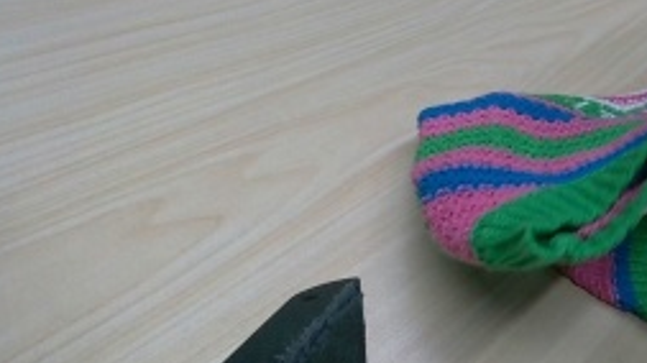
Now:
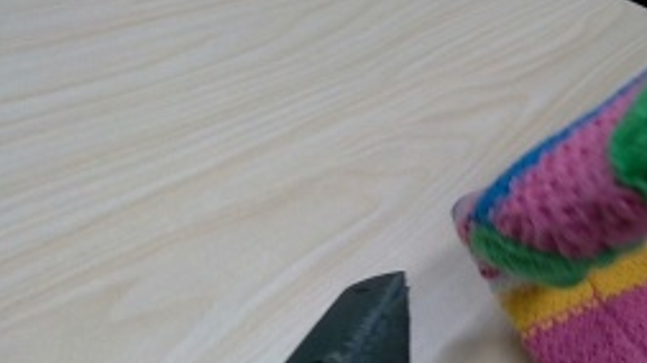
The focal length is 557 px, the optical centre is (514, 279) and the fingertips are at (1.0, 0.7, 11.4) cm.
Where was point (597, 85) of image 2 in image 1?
[645, 26]
